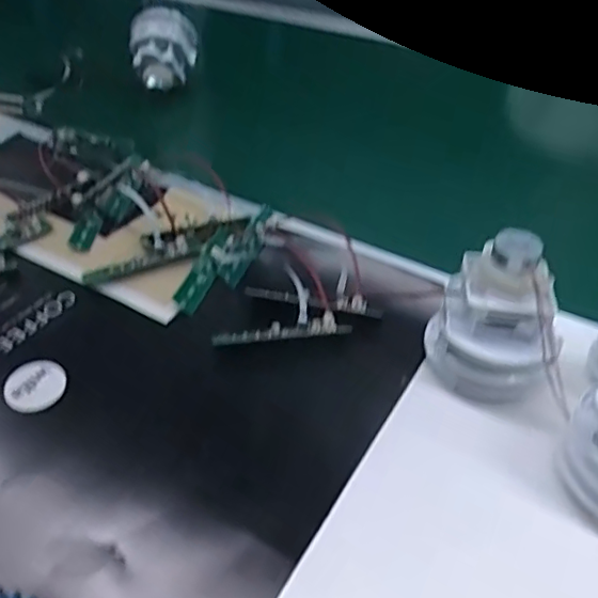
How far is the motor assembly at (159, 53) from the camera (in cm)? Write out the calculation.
Edges: (163, 5), (163, 91)
Actual span ≈ 9.2 cm
Apparent span = 91 - 5 = 86 px
Focal length ≈ 650 px
Distance = focal length · actual span / apparent span = 650 · 9.2 / 86 = 69.5 cm
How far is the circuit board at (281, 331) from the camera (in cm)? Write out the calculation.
Edges: (211, 339), (350, 325)
Actual span ≈ 8.5 cm
Apparent span = √((350 - 211)² + (339 - 325)²) = 140 px
Distance = focal length · actual span / apparent span = 650 · 8.5 / 140 = 39.5 cm
